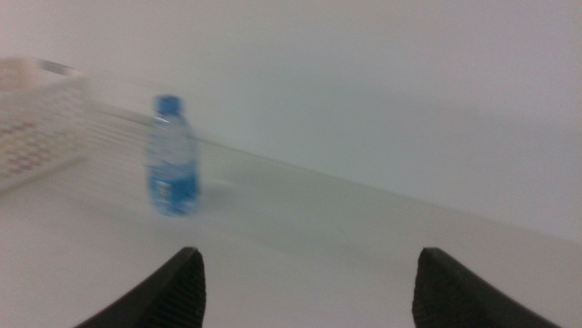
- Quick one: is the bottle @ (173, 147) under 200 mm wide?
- Yes.
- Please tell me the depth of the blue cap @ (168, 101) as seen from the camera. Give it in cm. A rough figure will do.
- Looks like 51 cm.
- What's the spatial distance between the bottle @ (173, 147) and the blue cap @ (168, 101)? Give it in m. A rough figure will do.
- About 0.06 m.
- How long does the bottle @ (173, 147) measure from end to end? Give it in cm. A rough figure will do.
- Maybe 17 cm.
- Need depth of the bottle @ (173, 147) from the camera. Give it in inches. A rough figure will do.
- Looks like 21 in.
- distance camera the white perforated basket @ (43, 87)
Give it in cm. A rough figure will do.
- Looks like 59 cm.
